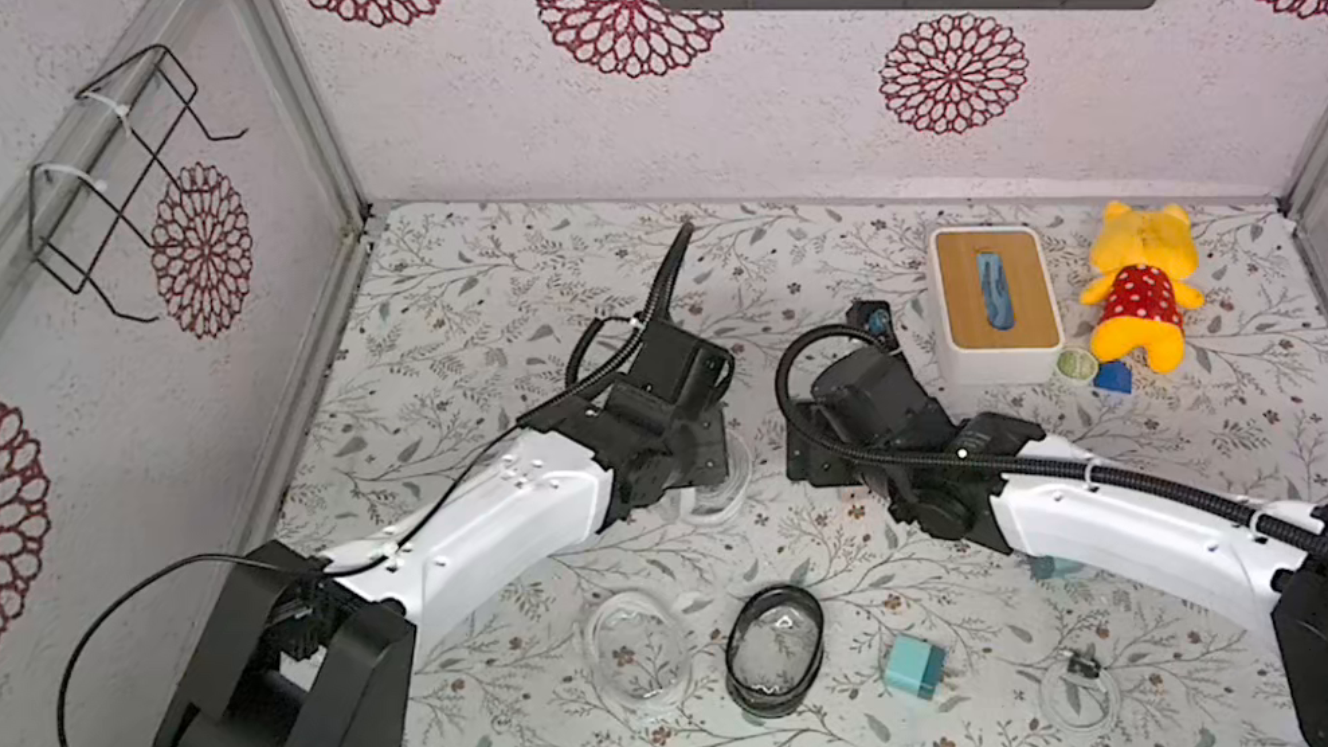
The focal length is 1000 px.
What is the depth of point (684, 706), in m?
0.855
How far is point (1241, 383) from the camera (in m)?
1.074
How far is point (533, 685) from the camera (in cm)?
87.0
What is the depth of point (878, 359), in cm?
67.2
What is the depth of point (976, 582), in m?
0.931
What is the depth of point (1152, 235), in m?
1.101
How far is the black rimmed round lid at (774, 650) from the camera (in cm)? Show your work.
True size ≈ 11.0 cm
Opposite edges: (774, 583), (774, 716)
Size in pixels = 716 - 583 = 133 px
Distance from the camera = focal length · true size / size in pixels = 1000 · 11.0 / 133 = 82.7 cm
